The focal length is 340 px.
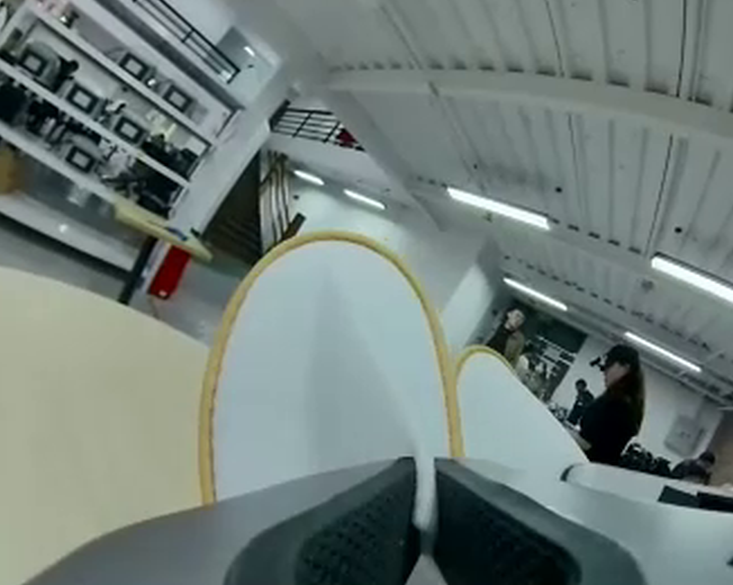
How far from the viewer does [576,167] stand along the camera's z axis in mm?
2533

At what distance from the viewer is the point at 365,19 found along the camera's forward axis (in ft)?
7.995

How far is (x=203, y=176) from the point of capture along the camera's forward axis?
3221 millimetres

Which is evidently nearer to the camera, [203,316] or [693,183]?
[693,183]

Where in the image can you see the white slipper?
[331, 374]

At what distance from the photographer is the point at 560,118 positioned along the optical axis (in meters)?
2.152

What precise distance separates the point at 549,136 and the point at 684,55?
138.1 centimetres

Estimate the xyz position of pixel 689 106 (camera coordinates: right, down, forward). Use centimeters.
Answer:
(173.9, -106.0, 122.9)

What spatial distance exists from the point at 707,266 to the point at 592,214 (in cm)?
127.6

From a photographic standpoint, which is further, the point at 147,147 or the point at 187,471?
the point at 147,147

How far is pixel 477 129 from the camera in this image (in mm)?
3023

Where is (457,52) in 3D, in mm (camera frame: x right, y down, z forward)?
(639, -1849, 2223)

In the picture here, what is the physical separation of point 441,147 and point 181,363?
3.800 m

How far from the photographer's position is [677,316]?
11.140ft

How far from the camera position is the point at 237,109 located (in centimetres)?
311.7

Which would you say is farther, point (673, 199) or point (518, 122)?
point (518, 122)

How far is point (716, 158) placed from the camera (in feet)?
4.549

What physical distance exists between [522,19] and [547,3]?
224 mm
